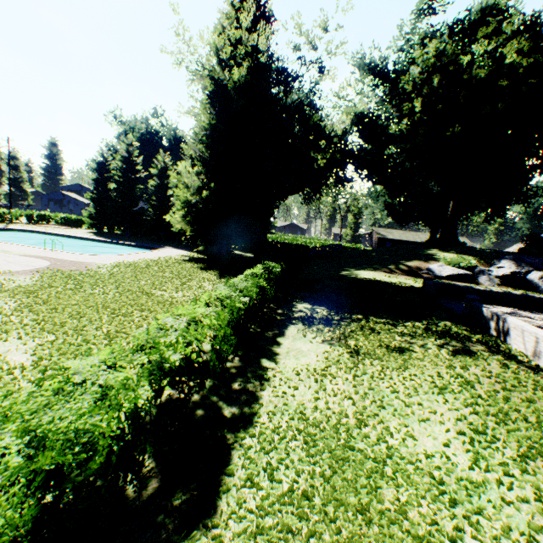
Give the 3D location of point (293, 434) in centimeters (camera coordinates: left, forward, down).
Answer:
(-38, 475, 286)

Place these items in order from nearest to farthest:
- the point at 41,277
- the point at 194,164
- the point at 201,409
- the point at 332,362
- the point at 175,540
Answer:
1. the point at 175,540
2. the point at 201,409
3. the point at 332,362
4. the point at 41,277
5. the point at 194,164

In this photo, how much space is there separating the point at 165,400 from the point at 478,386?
6.90 meters

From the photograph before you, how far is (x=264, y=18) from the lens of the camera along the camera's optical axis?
76.5 feet

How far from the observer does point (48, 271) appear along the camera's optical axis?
14.7 metres

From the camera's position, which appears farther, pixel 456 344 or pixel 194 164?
pixel 194 164

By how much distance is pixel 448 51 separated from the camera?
29500 mm

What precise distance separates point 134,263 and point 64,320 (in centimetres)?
1154

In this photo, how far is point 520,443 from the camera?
14.3 feet

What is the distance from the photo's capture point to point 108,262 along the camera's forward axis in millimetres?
19312

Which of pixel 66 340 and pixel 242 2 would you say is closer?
pixel 66 340

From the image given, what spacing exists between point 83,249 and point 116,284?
2424 centimetres

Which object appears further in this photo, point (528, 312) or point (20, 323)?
point (528, 312)

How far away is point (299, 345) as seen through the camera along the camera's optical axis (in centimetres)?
884

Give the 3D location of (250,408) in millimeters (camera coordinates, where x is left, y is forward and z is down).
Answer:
(426, 5559, 2805)

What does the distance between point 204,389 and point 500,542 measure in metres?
5.12

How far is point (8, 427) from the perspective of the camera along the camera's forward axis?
2.55 m

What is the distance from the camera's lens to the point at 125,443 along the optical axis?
3.18 metres

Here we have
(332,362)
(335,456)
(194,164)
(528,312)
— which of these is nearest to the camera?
(335,456)

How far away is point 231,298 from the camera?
7.77 m

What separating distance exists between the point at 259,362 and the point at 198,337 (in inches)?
107

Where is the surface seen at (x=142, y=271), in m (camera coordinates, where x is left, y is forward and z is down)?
(8.10, 17.11, 0.03)

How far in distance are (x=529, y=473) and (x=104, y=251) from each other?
37.1 metres
